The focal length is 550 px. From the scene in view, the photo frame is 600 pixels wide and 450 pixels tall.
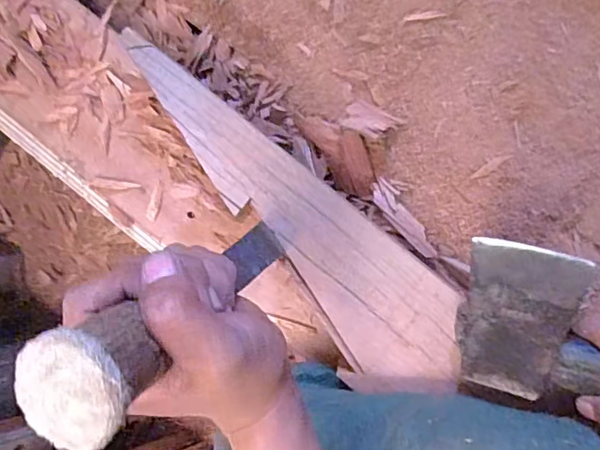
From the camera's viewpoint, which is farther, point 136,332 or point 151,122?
point 151,122

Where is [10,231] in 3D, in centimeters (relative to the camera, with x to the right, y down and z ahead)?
(-58.4, 1.2, 110.4)

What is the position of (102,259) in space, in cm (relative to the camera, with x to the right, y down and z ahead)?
(-40.5, 7.1, 112.3)

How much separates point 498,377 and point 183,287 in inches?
9.73

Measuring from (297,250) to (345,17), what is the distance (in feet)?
0.707

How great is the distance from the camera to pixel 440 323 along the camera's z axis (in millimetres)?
402

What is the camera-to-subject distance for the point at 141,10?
0.569m

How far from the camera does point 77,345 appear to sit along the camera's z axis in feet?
0.580

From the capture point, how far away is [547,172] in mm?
417

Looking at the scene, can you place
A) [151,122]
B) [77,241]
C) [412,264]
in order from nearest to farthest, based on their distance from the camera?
[412,264]
[151,122]
[77,241]

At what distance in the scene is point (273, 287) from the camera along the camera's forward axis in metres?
0.488

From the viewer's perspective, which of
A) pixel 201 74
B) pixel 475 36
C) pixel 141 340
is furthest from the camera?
pixel 201 74

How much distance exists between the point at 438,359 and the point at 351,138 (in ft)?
0.617

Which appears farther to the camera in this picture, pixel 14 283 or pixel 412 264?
pixel 14 283

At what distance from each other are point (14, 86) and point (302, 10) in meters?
0.281

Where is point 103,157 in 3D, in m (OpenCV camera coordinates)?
(-0.182, -0.063, 0.510)

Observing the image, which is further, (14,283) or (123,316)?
(14,283)

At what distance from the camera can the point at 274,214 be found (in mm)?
418

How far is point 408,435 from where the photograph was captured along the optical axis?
35.0 centimetres

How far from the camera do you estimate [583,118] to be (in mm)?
421

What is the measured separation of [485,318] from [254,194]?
188 mm

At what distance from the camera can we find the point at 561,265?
1.000 feet
